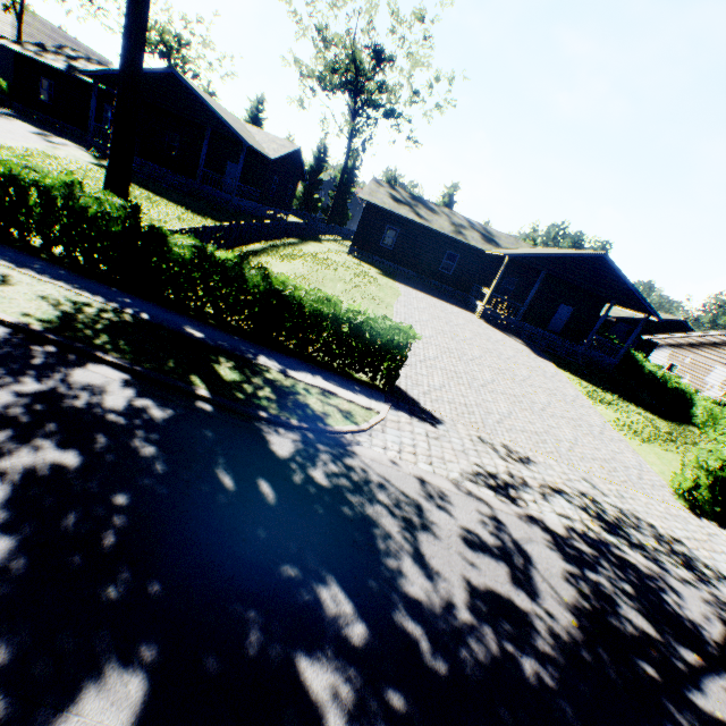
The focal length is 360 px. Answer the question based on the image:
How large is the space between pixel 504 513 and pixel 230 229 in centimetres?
1524

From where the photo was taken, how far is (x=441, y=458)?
8000mm

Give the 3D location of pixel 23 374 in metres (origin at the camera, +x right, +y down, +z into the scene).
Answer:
(-5.18, 0.18, 5.54)

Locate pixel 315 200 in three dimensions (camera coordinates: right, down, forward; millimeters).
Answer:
(-7526, -26023, 58031)

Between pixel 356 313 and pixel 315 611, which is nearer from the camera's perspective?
pixel 315 611

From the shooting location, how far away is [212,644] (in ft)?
10.9

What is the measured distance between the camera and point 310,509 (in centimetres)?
523

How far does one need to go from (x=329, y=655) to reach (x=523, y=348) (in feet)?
68.7

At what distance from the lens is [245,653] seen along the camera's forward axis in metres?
3.36

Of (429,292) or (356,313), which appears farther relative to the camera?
(429,292)

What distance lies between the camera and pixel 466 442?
30.1ft

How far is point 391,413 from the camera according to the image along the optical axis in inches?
357

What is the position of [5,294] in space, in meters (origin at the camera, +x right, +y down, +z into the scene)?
(-7.07, -1.36, 7.18)

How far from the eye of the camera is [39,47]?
28250mm

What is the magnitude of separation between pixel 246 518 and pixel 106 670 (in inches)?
76.3

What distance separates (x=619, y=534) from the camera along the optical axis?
793 centimetres

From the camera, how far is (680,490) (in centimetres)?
1203

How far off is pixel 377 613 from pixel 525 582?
274cm

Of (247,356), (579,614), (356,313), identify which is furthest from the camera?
(356,313)

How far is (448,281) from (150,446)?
1044 inches

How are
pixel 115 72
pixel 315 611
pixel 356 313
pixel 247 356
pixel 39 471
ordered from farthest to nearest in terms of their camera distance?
1. pixel 115 72
2. pixel 356 313
3. pixel 247 356
4. pixel 39 471
5. pixel 315 611

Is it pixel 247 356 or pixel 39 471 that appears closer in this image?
pixel 39 471

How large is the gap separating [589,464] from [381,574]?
30.6 feet
